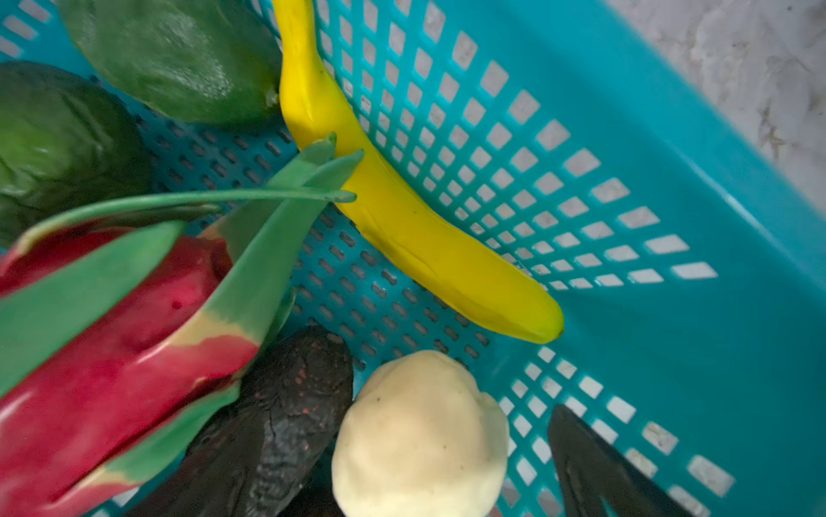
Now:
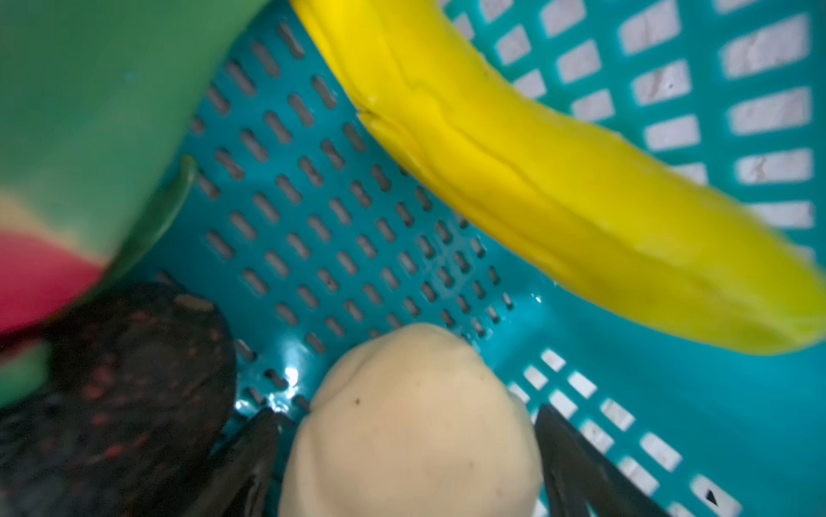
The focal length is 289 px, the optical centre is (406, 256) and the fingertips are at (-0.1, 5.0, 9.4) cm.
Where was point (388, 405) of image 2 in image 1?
[395, 403]
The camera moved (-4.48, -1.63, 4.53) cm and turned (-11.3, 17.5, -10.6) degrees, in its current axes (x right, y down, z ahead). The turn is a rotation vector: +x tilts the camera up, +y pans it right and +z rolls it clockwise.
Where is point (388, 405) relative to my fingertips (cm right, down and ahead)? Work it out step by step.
Match in image 1: (395, 403)
Lens distortion: small
Without the rotation = (395, 403) rotated by (11.3, -17.5, 10.6) degrees = (285, 332)
Disparity in x = 285 − 388 = -103 px
Pixels from centre = 285 − 406 = -121 px
Depth = (focal length × move right − pixels from centre × move ahead) / disparity = (289 × (-4.48) − (-121) × 4.53) / (-103) = (-1294.72 − (-548.13)) / (-103) = -746.59 / (-103) = 7.2 cm
Right of the camera ≈ -0.5 cm
Down from the camera ≈ 3.5 cm
From the fingertips = (right, down, depth) − fingertips = (-0.5, 3.5, 7.2) − (-0.1, 5.0, 9.4) = (-0.4, -1.5, -2.2) cm
Between the fingers? no
